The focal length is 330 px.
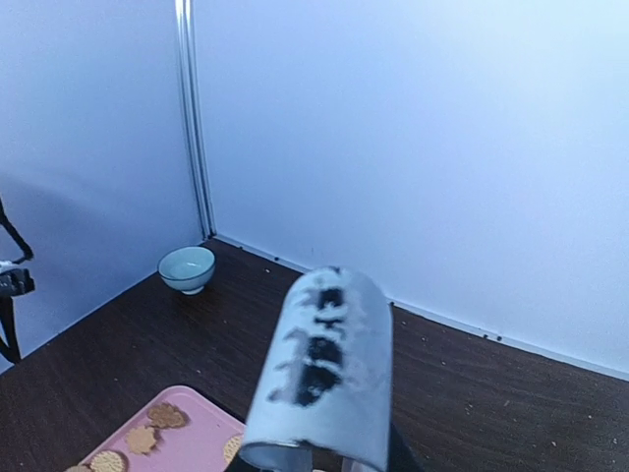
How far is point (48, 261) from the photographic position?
47.6 centimetres

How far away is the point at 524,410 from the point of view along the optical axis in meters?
0.360

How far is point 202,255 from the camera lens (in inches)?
24.38

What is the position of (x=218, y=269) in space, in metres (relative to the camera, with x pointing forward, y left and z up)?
(0.667, 0.208, -0.074)

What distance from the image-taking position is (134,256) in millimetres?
653

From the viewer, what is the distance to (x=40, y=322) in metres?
0.468

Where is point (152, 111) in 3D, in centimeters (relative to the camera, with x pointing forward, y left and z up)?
(60.5, 34.7, 25.5)

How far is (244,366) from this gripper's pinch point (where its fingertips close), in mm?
405

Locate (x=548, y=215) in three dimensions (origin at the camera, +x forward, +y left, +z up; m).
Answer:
(0.392, -0.323, 0.026)

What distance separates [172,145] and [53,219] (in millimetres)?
307

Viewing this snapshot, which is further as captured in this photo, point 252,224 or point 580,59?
point 252,224

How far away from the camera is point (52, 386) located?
1.212 feet

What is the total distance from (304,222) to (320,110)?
0.220 m

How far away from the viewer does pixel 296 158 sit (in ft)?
1.949

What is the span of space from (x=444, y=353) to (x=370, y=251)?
0.727 feet

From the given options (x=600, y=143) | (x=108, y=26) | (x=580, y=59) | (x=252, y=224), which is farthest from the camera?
(x=252, y=224)

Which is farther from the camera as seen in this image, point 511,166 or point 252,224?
point 252,224

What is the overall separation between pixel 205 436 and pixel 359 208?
42.2 cm

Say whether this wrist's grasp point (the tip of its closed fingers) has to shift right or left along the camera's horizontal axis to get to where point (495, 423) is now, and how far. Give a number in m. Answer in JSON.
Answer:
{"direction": "right", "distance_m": 0.232}

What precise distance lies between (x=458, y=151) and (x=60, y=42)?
2.220 ft

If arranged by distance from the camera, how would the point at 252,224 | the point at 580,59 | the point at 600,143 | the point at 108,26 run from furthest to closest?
the point at 252,224
the point at 108,26
the point at 600,143
the point at 580,59

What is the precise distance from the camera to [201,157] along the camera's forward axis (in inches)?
28.60

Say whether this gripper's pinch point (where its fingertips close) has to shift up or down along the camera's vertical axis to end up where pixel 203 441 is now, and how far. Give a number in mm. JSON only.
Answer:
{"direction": "down", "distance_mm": 200}

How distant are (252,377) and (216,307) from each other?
0.559 feet

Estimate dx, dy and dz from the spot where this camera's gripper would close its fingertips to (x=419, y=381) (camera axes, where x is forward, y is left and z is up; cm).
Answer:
(33.5, -13.9, -15.3)

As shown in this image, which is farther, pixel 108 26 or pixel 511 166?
pixel 108 26

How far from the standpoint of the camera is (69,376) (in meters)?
0.394
